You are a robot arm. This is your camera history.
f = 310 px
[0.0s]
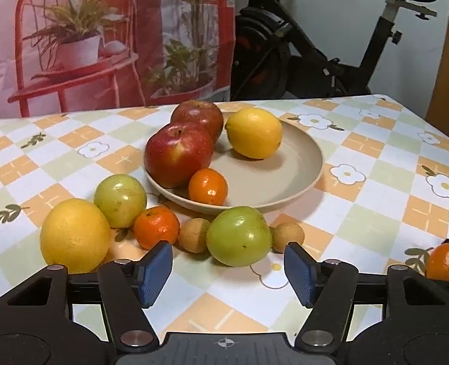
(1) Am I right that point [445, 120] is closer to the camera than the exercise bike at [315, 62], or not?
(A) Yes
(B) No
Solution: A
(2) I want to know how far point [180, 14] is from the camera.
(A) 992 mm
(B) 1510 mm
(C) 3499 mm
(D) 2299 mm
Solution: A
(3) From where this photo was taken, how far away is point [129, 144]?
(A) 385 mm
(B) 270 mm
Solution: A
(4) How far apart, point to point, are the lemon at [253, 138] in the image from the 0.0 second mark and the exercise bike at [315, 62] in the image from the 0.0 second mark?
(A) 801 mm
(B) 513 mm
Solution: A
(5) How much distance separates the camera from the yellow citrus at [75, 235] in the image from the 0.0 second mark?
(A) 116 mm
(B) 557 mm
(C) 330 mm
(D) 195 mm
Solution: D
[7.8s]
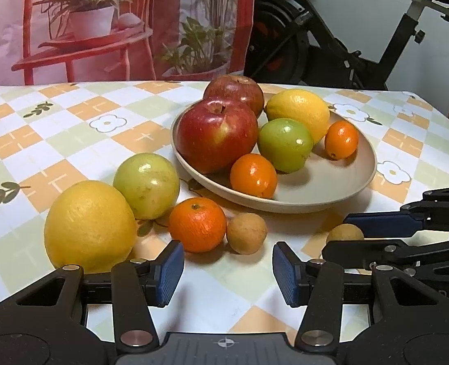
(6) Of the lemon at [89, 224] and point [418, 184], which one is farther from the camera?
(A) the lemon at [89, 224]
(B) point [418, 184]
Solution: B
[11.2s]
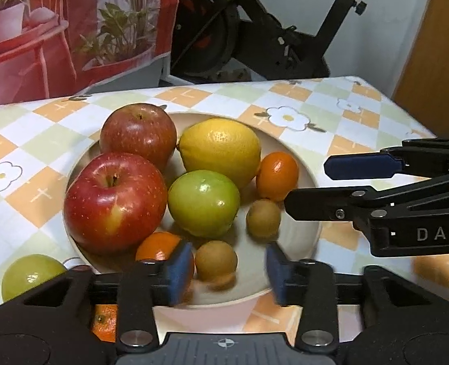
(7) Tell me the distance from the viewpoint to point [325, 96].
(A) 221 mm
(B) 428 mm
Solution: B
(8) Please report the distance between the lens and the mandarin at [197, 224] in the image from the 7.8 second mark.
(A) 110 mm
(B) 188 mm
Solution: B
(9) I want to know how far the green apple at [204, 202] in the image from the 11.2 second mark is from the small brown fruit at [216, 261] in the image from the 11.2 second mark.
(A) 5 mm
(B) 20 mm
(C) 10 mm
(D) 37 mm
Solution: D
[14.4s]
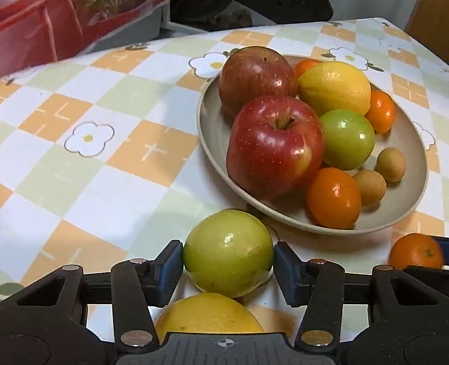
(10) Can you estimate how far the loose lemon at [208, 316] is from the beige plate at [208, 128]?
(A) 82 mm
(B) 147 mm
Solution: B
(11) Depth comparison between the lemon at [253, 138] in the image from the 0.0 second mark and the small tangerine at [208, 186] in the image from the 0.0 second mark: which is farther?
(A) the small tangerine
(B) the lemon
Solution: B
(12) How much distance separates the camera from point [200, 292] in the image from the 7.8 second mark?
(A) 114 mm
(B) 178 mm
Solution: B
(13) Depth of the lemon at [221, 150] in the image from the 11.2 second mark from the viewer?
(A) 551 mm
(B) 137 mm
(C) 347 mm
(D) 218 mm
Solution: D
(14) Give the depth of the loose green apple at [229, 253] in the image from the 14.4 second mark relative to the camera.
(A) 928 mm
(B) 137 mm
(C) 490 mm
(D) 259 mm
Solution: B
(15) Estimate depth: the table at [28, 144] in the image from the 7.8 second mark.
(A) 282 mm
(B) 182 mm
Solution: A
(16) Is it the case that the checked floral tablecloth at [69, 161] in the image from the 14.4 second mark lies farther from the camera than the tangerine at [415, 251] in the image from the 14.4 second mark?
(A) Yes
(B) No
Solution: A
